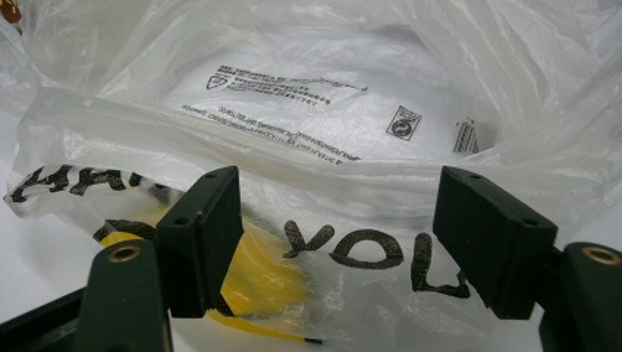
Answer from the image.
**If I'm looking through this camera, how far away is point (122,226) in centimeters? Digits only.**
13.1

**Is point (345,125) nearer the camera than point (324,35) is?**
yep

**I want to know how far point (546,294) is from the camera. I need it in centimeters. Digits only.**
6.5

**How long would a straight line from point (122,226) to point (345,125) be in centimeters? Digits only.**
12.7

